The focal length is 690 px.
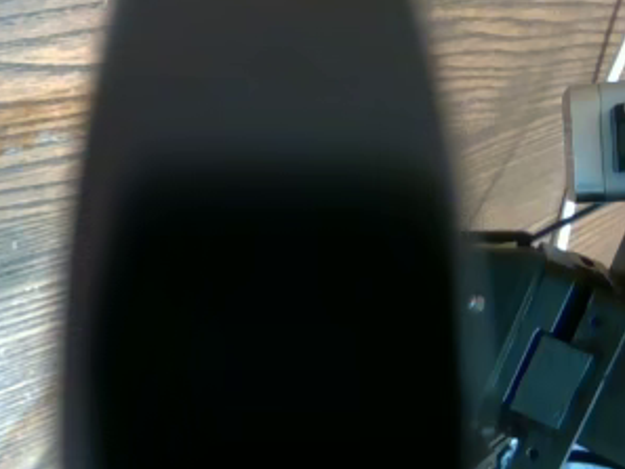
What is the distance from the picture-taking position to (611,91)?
238mm

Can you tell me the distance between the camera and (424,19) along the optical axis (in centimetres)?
33.2

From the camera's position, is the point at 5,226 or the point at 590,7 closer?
the point at 5,226

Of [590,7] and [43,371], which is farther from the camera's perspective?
[590,7]

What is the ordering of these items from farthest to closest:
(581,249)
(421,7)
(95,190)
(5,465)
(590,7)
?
(581,249), (590,7), (421,7), (5,465), (95,190)

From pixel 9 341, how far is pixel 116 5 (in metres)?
0.13

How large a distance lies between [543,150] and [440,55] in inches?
6.33

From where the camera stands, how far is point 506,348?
0.720ft

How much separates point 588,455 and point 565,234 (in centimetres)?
34.9

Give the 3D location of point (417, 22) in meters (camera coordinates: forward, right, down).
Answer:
(0.329, 0.049, -0.101)

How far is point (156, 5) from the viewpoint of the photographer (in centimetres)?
22.6

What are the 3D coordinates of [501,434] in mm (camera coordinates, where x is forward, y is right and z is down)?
(224, 58, 62)

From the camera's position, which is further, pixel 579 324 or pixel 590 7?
pixel 590 7

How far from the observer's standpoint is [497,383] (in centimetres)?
22.1

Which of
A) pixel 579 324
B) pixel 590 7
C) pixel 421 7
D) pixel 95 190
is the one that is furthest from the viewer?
pixel 590 7

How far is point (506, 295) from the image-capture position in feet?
0.72

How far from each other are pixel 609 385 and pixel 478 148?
21.6cm

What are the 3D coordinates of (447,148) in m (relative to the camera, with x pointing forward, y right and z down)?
(0.386, 0.072, -0.048)

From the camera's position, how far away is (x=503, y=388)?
0.725ft

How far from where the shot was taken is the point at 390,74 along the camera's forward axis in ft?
1.09

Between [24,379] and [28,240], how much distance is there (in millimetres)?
60

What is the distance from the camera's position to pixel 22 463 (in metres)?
0.27
